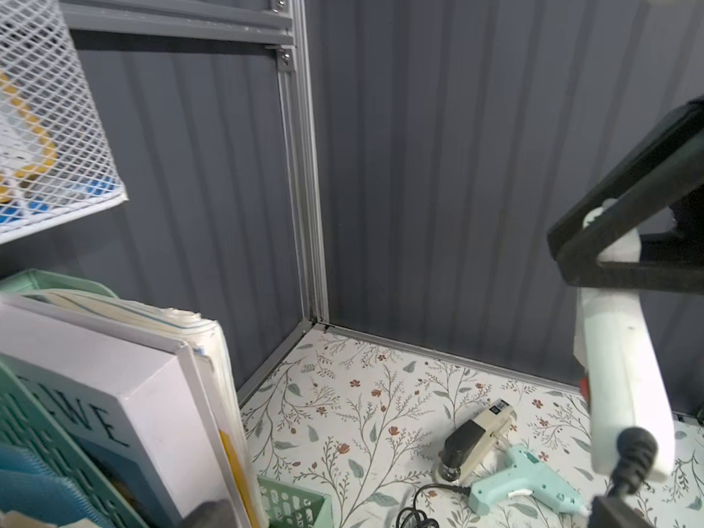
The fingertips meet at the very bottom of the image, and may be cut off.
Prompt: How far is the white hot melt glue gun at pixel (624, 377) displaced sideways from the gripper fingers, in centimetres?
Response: 7.6 cm right to line up with the white hot melt glue gun at pixel (624, 377).

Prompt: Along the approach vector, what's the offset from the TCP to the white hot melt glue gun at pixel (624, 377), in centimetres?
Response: It's 4.4 cm.

